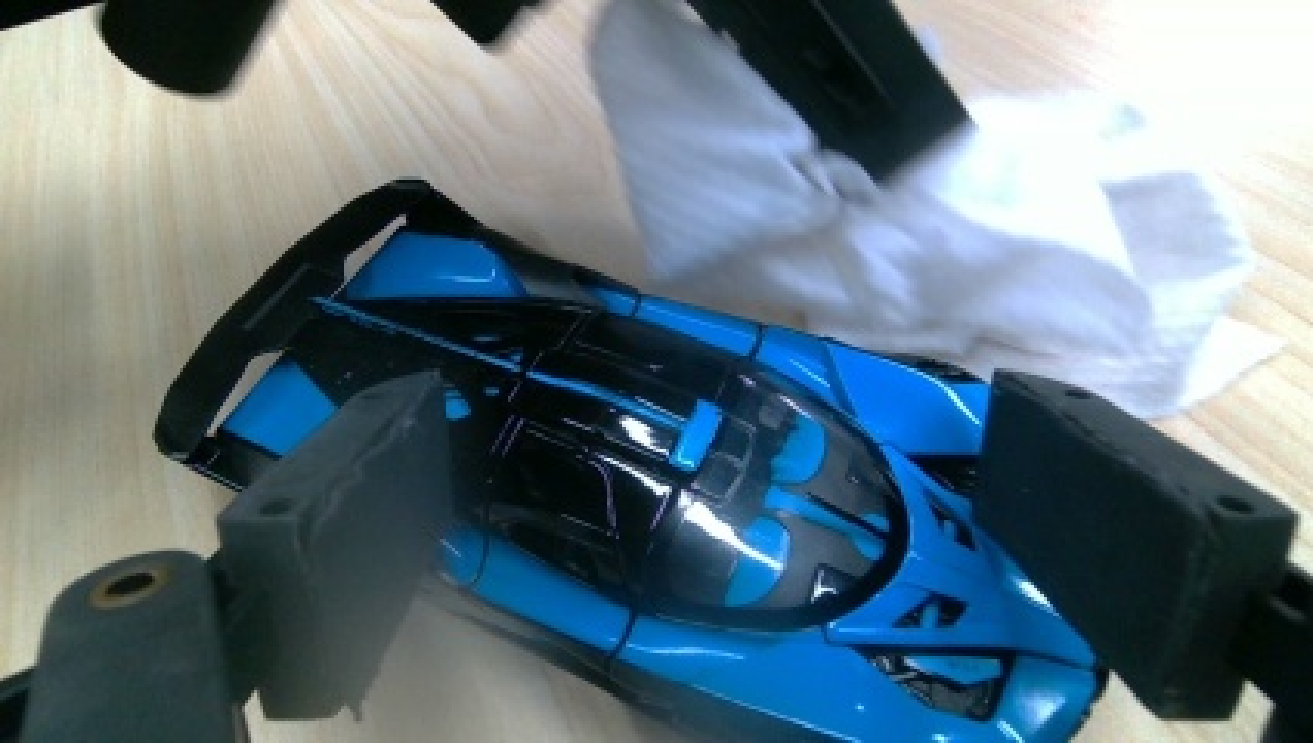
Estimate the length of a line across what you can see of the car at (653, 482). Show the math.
Physical size ≈ 6.4 cm
Opposite edges: (587, 675), (714, 310)
Size in the image = √((714 - 587)² + (675 - 310)²) = 386 px
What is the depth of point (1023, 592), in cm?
9.3
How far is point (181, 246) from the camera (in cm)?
18.6
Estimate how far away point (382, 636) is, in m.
0.07
